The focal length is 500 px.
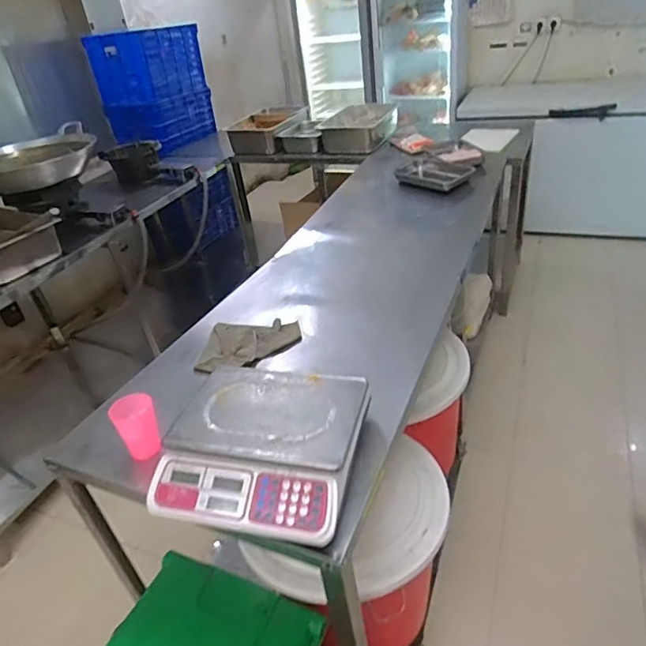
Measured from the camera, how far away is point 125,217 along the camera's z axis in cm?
211.7

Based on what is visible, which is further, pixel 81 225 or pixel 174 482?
pixel 81 225

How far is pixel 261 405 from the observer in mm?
929

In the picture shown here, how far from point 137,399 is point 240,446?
26.7 centimetres

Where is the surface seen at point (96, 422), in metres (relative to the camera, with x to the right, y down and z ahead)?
(-0.478, 0.211, 1.051)

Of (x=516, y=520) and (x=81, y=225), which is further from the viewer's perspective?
(x=81, y=225)

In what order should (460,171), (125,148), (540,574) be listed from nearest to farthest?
(540,574) → (460,171) → (125,148)

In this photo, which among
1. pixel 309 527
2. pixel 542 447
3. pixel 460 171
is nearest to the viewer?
pixel 309 527

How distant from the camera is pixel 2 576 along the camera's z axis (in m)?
1.892

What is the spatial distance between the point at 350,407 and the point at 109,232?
1.614 meters

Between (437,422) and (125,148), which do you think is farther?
(125,148)

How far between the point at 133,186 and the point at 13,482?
1551mm

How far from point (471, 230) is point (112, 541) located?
1.781 meters

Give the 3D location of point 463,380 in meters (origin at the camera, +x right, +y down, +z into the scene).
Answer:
(0.457, 0.187, 1.623)

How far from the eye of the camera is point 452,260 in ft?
7.310

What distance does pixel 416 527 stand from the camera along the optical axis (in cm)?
113.9

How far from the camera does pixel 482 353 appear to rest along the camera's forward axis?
7.622ft

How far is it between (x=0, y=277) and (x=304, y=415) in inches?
56.24

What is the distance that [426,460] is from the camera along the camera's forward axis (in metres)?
1.275

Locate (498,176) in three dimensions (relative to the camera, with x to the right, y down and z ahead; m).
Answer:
(0.772, -0.643, 2.187)

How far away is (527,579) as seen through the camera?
1.567m

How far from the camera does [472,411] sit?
2.009 meters

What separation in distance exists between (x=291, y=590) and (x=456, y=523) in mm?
868
